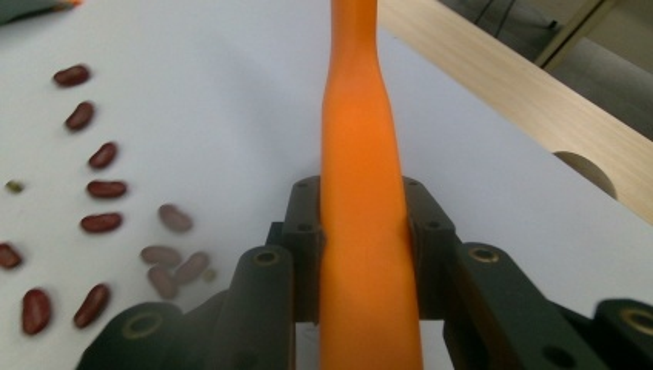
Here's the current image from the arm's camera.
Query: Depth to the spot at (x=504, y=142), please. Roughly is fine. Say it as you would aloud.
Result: twenty centimetres
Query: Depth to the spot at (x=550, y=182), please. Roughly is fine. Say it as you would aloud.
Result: nineteen centimetres
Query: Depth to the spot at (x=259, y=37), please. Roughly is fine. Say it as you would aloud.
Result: twenty-one centimetres
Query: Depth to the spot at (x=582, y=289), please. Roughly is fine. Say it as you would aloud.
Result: sixteen centimetres
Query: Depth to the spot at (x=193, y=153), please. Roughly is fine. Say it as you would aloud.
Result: sixteen centimetres
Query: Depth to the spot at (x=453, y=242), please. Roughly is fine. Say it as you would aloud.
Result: seven centimetres
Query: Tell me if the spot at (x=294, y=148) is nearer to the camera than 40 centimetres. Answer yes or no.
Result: yes
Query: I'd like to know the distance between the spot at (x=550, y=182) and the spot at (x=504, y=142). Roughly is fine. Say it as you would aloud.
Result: three centimetres
